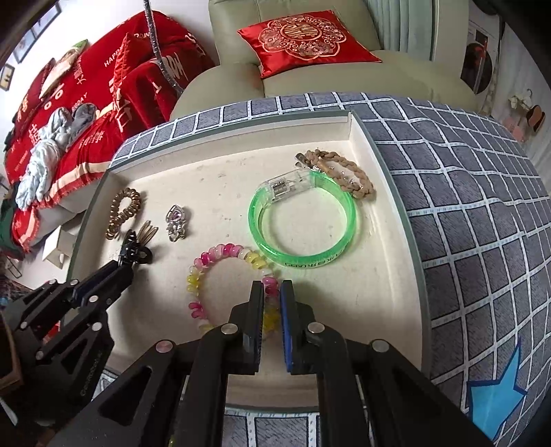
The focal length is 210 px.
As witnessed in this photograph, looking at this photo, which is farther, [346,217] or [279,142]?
[279,142]

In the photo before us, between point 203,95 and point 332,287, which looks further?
point 203,95

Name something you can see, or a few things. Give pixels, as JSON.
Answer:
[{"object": "tan braided band", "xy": [348, 172]}, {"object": "green bangle", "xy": [303, 220]}, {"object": "checked cloth", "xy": [482, 206]}]

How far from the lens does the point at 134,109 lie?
527 mm

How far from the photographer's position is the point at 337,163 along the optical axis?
0.165m

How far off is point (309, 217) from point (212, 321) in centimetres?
10.1

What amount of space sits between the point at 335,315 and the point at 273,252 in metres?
0.057

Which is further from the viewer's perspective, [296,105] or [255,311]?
[296,105]

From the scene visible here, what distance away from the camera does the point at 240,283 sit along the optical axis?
0.458 feet

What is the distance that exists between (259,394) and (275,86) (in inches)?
24.50

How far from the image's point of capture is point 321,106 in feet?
0.746

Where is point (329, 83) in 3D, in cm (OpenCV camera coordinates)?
(15.3, -38.7, 42.5)

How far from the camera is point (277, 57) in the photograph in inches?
19.61

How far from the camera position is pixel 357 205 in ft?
0.496

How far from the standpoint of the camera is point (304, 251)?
0.467 feet

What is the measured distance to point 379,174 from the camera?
0.432ft

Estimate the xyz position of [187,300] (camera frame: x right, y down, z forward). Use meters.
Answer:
(-0.060, 0.047, 0.141)

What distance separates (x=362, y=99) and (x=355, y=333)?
26.9 cm
